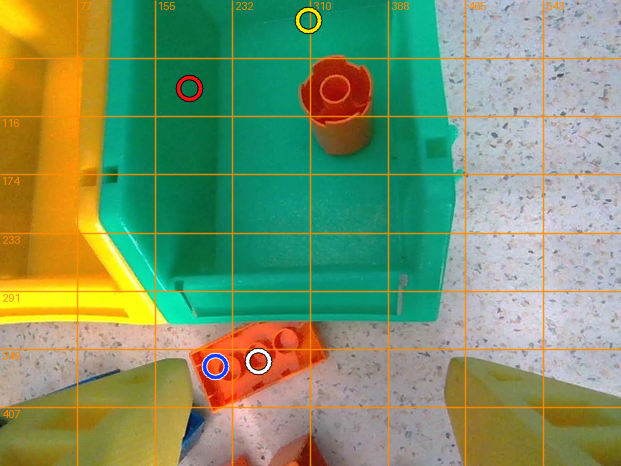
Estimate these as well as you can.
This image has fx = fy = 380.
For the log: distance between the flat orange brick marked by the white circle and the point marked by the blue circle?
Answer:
Approx. 0.9 in.
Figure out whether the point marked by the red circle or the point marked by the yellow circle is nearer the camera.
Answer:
The point marked by the red circle.
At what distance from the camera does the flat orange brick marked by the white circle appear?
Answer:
Approx. 7.5 in.
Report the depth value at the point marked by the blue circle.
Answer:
Approx. 7.5 in.
